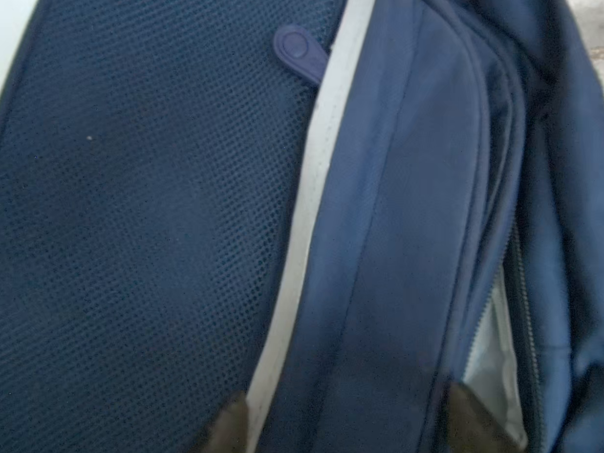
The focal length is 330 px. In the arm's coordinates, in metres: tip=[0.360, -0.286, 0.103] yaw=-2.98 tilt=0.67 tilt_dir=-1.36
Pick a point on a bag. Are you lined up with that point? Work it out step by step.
Bag: at (295, 192)
Spot straight below the gripper: (344, 402)
Error right in the picture ≈ -0.015 m
Error up in the picture ≈ 0.057 m
Picture right, in the arm's axes = (cos(yaw), sin(yaw)) = (cos(-2.98), sin(-2.98)) = (-0.987, -0.161)
Picture up, in the arm's axes = (-sin(yaw), cos(yaw)) = (0.161, -0.987)
Move = error right · picture right + error up · picture up = -0.015 · (-0.987, -0.161) + 0.057 · (0.161, -0.987) = (0.024, -0.054) m
New position = tip + move = (0.360, -0.286) + (0.024, -0.054) = (0.384, -0.340) m
Length of the move = √(0.024² + (-0.054)²) = 0.059 m
Lined up (within 0.02 m)? 0.059 ≥ 0.02, so no
